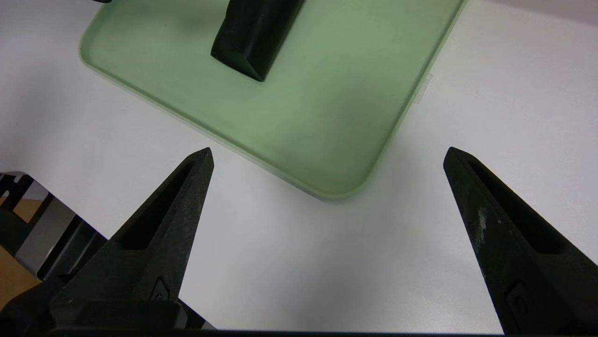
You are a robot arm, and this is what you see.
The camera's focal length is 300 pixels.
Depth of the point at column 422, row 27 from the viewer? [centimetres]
27.5 centimetres

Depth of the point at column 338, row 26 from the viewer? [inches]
11.6 inches

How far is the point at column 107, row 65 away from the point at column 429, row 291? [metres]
0.412 metres

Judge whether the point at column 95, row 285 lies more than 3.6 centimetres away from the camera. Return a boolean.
true

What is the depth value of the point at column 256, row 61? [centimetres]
28.2 centimetres

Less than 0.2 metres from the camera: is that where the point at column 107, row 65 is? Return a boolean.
false

